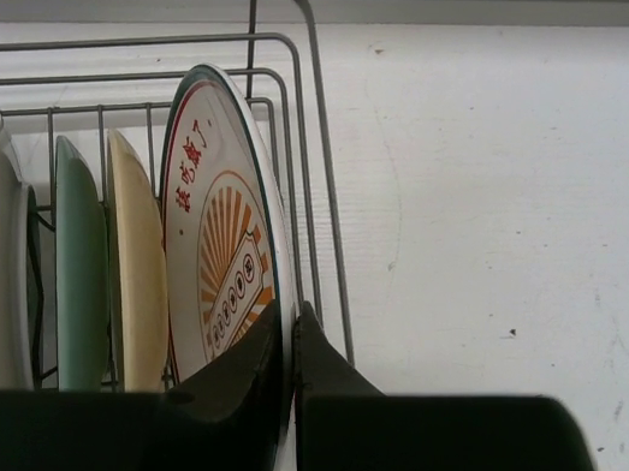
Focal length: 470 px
Question: Tell me the distance from the viewpoint to the spot at pixel 253,242. [centimetres] Answer in JSON.
Answer: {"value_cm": 17.8}

Question: Tell me the distance from the viewpoint to the spot at pixel 435,315. [centimetres] Answer in JSON.
Answer: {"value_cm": 32.9}

Question: Tell me the distance from the viewpoint to the spot at pixel 284,399. [centimetres] Answer in JSON.
Answer: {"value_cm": 12.4}

